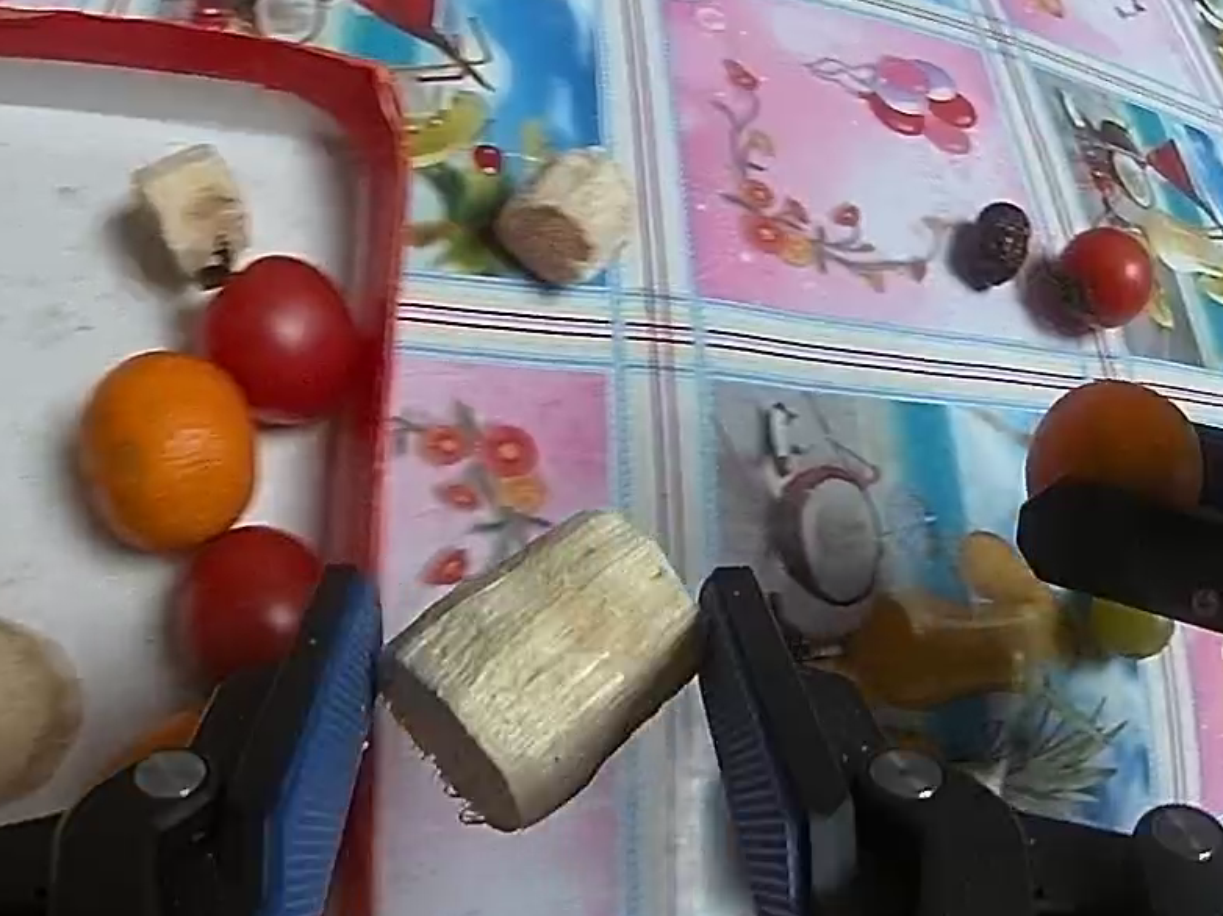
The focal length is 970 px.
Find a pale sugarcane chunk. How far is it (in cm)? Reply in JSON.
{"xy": [543, 685], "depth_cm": 10.4}
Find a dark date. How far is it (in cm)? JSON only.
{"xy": [997, 243], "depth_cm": 24.6}
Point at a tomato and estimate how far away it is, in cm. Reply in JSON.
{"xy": [1106, 279], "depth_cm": 24.0}
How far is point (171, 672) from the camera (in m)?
0.160
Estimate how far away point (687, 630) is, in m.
0.113
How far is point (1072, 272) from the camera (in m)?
0.246
